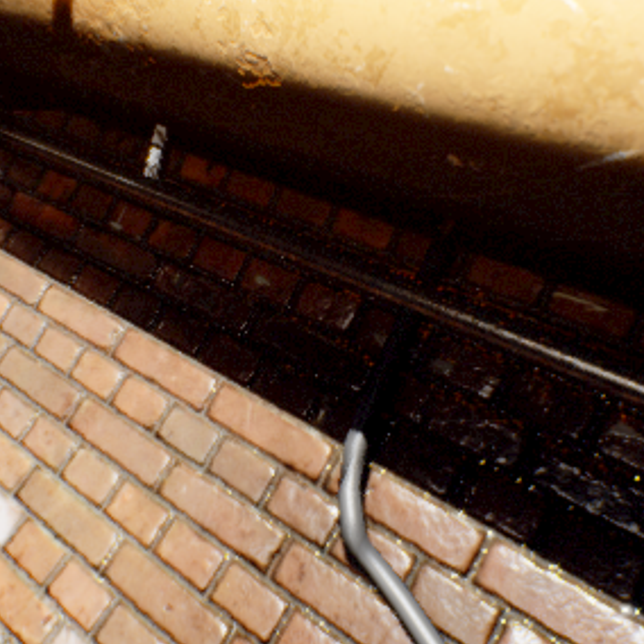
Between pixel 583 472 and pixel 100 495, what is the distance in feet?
3.15

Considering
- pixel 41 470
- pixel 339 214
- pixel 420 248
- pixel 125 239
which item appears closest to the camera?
pixel 420 248

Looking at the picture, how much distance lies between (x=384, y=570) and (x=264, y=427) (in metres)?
0.37

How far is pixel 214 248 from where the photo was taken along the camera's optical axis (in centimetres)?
166

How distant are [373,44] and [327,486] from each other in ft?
2.81

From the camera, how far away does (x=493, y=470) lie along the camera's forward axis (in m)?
1.27

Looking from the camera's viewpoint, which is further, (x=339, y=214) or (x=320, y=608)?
(x=339, y=214)

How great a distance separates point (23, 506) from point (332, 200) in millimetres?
951

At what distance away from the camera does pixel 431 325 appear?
138cm

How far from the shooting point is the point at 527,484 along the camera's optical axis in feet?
4.08

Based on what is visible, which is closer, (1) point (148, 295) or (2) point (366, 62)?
(2) point (366, 62)

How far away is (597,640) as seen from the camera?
1.14m

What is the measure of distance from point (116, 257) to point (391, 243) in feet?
2.41

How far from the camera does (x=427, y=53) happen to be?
742 mm

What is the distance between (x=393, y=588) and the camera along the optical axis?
123 cm

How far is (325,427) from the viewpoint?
1.42 meters

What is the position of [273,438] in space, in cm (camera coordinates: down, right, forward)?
(23, -10, 145)

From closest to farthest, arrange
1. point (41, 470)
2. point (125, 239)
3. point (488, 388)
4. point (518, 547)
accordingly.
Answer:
point (518, 547) < point (488, 388) < point (41, 470) < point (125, 239)

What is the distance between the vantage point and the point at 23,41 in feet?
3.92

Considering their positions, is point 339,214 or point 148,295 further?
point 148,295

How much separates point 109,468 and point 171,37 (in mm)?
961

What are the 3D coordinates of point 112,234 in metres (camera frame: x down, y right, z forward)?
(-0.23, -0.54, 1.81)

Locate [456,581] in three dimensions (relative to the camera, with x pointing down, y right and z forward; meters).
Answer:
(0.42, 0.22, 1.24)
